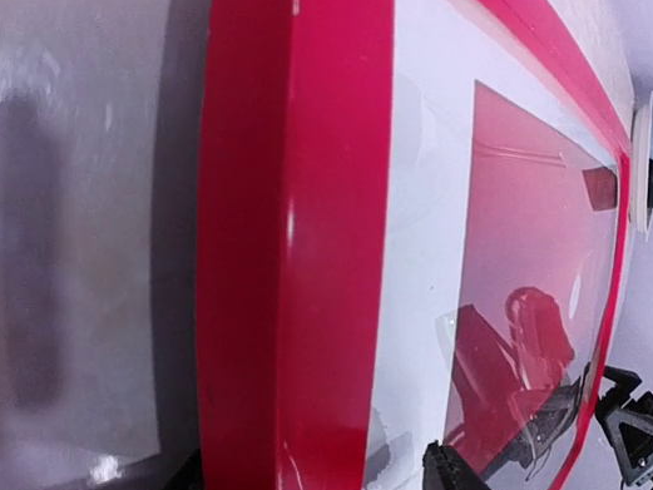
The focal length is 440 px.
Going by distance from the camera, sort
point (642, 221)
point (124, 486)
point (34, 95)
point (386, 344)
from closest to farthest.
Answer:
point (34, 95) < point (124, 486) < point (386, 344) < point (642, 221)

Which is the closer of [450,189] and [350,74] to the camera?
[350,74]

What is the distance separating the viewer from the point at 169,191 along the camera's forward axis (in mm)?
78

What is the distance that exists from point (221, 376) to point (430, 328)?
8.4 centimetres

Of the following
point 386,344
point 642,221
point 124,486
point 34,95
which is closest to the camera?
point 34,95

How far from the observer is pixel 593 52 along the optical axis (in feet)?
0.945

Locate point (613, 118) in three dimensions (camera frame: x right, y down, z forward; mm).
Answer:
(228, -101, 291)

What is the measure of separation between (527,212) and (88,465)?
0.189m

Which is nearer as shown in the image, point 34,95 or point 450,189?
point 34,95

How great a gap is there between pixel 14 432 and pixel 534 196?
0.211 m

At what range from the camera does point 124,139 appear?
0.230 ft

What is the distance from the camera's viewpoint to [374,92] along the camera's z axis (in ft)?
0.236

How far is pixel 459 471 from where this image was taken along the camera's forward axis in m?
0.078

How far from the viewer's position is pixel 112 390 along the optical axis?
7.5cm

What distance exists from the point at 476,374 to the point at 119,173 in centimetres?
14.8

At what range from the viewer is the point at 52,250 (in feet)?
0.210

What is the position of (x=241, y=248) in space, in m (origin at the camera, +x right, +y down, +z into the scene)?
(-0.013, 0.001, 0.064)

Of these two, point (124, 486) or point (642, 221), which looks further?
point (642, 221)

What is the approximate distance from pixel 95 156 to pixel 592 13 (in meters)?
0.383

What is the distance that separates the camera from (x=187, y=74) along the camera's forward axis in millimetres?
76

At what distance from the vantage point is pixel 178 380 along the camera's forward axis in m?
0.085

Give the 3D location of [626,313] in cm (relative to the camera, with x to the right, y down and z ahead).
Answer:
(53.3, 12.1, 65.8)

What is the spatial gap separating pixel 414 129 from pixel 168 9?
72 millimetres
